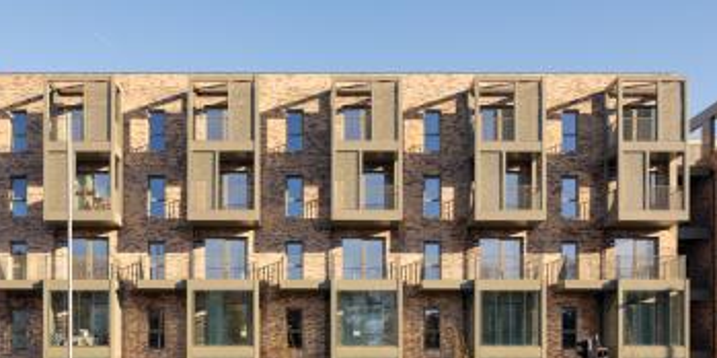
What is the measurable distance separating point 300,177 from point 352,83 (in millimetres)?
4934

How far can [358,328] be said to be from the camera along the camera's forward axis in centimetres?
4167

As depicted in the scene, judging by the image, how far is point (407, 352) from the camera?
4264 centimetres

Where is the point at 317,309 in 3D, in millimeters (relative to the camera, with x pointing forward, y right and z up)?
(42724, -1871, -5928)

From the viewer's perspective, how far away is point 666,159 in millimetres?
43706

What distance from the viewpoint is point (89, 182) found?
139 feet

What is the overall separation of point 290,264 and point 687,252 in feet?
67.1

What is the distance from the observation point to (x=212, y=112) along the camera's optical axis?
43.1m

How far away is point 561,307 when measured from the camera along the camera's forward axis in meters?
43.2

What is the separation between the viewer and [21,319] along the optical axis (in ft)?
138

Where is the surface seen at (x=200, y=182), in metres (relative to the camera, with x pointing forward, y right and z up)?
(41.59, -6.98, -0.14)

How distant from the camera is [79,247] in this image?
42499 millimetres

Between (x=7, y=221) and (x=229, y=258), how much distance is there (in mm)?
10143

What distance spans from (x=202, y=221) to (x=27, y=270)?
26.2ft

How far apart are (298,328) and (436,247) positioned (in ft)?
23.9

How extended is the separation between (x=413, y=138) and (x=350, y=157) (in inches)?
142

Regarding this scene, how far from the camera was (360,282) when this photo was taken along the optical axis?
41.6 meters

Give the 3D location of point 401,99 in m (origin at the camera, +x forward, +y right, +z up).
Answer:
(42.70, 1.93, 3.55)
